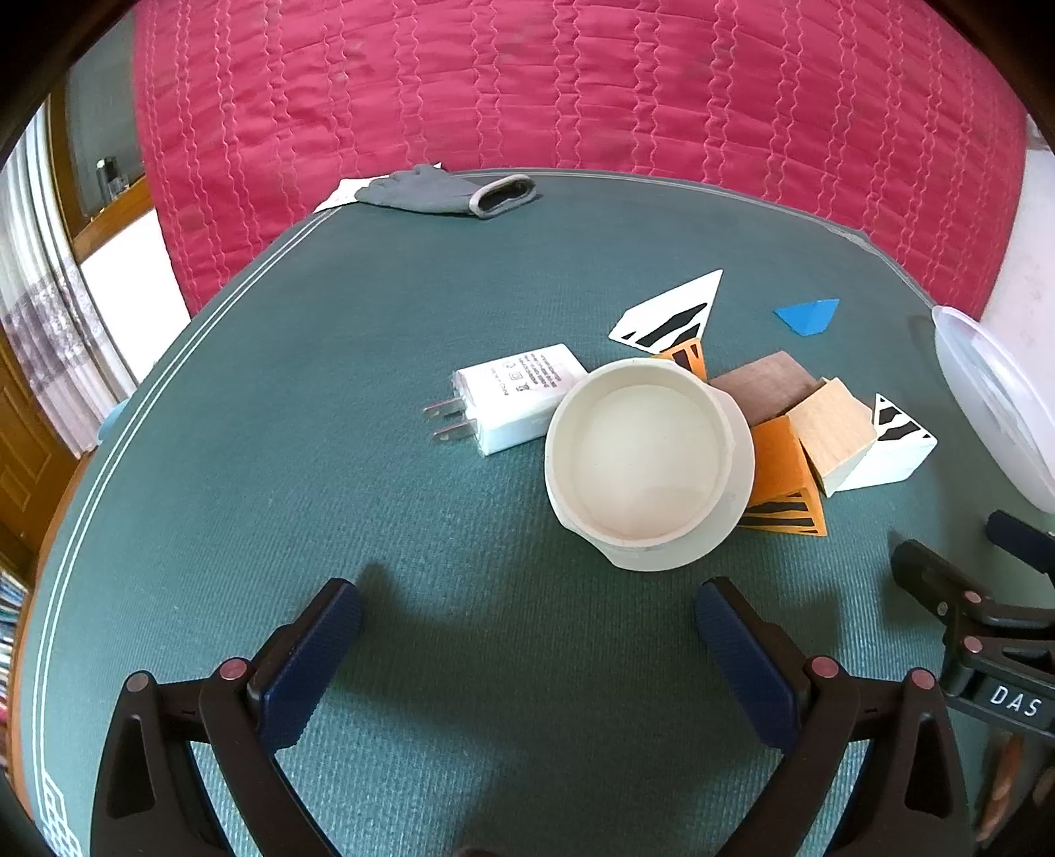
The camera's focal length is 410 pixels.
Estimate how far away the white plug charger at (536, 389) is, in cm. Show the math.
True span ≈ 4.6 cm
Opposite edges: (461, 416), (586, 372)
Span in pixels = √((586 - 461)² + (416 - 372)²) = 133 px
Depth = focal length × true span / span in pixels = 410 × 4.6 / 133 = 14.2 cm
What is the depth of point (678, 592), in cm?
11.3
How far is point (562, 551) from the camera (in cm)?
12.2
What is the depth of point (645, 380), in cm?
10.9
